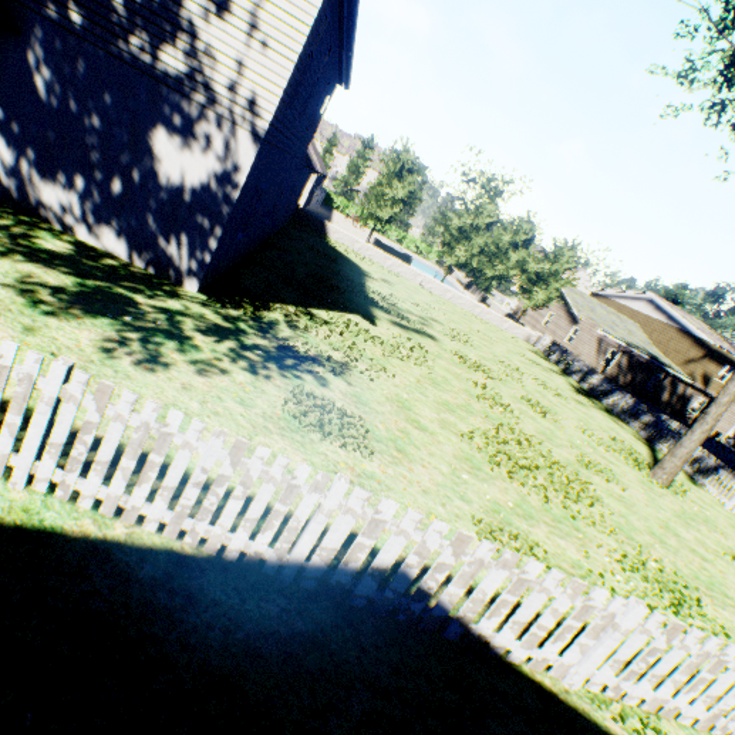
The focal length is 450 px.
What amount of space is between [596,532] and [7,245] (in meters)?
12.2

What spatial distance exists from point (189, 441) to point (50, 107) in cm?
841

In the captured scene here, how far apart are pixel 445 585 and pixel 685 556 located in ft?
27.8

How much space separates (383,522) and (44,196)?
9404 millimetres

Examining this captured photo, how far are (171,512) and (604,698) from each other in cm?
521

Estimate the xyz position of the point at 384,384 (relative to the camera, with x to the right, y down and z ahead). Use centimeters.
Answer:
(41, 37, 1082)

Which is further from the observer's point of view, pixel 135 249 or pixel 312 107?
pixel 312 107

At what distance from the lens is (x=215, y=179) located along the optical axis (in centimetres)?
894

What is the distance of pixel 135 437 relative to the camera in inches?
151

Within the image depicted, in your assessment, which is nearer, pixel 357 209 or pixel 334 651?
pixel 334 651

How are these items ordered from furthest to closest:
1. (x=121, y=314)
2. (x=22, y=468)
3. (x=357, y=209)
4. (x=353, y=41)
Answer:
(x=357, y=209) → (x=353, y=41) → (x=121, y=314) → (x=22, y=468)

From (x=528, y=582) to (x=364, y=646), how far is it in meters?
1.71

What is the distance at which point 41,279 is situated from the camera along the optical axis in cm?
710

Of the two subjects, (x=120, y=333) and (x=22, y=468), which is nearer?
(x=22, y=468)

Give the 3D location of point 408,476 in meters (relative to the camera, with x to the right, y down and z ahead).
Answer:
(0.68, 1.77, 7.61)

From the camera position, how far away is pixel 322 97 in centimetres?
1455

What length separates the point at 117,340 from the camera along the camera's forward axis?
6.70 m

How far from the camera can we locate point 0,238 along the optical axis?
24.8ft

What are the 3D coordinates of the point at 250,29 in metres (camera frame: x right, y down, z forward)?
(-2.15, -6.26, 7.96)

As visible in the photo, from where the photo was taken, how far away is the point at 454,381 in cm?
1417

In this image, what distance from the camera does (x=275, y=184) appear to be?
1350cm

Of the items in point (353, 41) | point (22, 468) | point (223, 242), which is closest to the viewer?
point (22, 468)

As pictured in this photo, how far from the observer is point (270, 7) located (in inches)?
309
